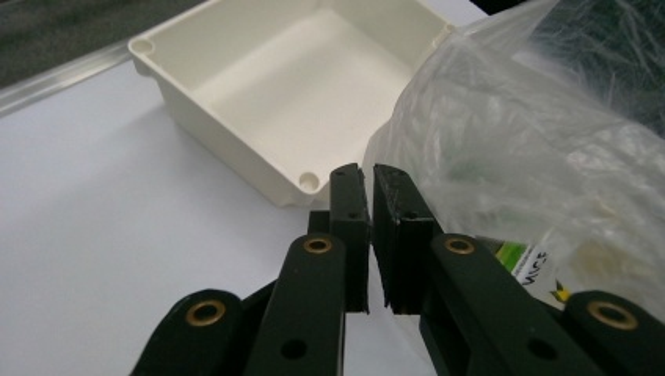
Q: If you stretched a string from pixel (311, 253) straight to pixel (290, 206), how long would it be, in inches?
A: Approximately 10.3 inches.
Q: Next, the distance between pixel (245, 47) and pixel (353, 226). Report lengths in inches.
A: Approximately 14.4 inches.
Q: Say the depth of pixel (455, 351). Report lengths in inches.
A: Approximately 2.6 inches.
Q: How distant is pixel (281, 207) from pixel (192, 262), in inches?
A: Approximately 3.6 inches.
Q: From the camera's point of view, is pixel (353, 226) more than 8 inches away? (yes/no)
A: No.
Q: Guess how far pixel (281, 207) is from the lens. Report lengths in inches.
A: Approximately 12.9 inches.
